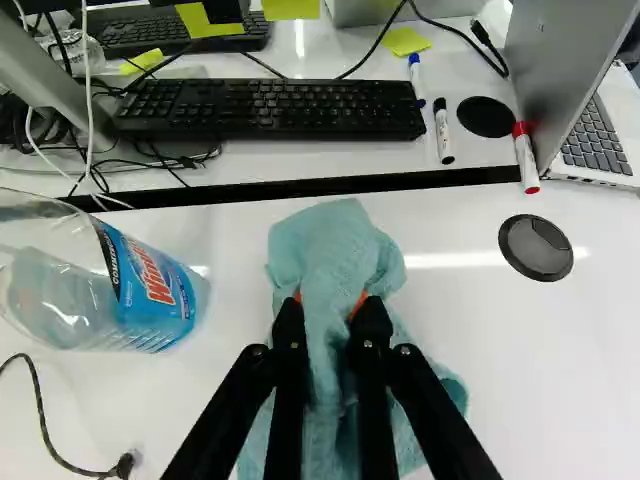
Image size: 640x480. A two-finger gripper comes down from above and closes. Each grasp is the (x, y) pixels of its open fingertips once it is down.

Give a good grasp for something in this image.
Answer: [[428, 132], [451, 133]]

